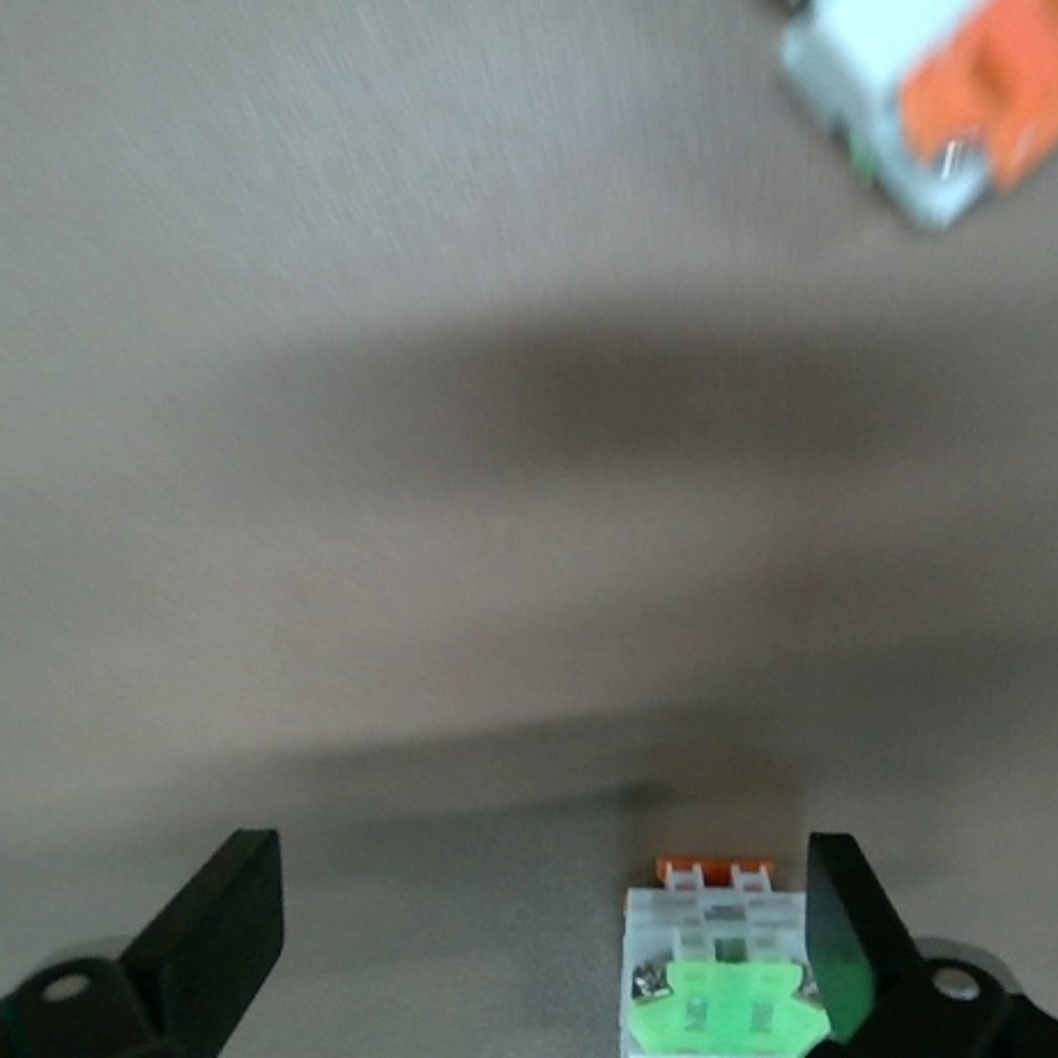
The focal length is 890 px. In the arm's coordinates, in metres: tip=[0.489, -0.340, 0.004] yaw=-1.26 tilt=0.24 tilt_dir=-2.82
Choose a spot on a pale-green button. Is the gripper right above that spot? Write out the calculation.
Pale-green button: at (716, 992)
Going straight down, the gripper lands at: (550, 804)
Offset right in the image ≈ 0.031 m
Offset up in the image ≈ -0.024 m
Image right, in the arm's axes = (cos(yaw), sin(yaw)) = (cos(-1.26), sin(-1.26)) = (0.306, -0.952)
Image up, in the arm's axes = (-sin(yaw), cos(yaw)) = (0.952, 0.306)
Move = offset right * image right + offset up * image up = 0.031 * (0.306, -0.952) + (-0.024) * (0.952, 0.306) = (-0.013, -0.037) m
Goal = tip + move = (0.489, -0.340) + (-0.013, -0.037) = (0.476, -0.377) m
Distance to move = sqrt((-0.013)^2 + (-0.037)^2) = 0.039 m
Lined up (within 0.02 m)? 0.039 >= 0.02, so no
